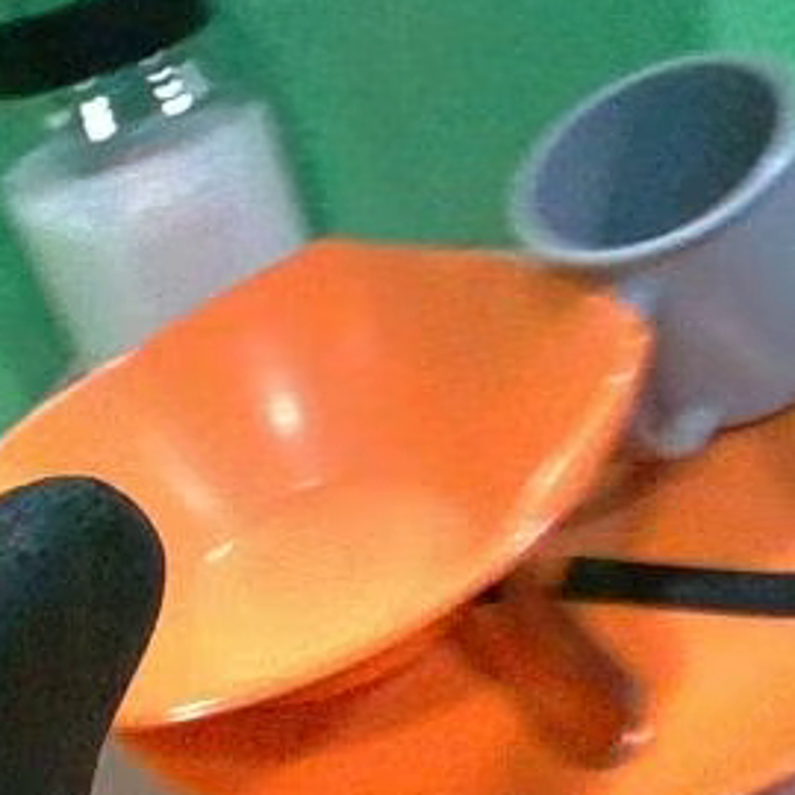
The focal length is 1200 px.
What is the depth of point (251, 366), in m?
0.365
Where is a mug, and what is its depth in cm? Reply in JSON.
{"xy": [711, 260], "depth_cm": 29.8}
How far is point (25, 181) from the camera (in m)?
0.422
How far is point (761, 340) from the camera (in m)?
0.319
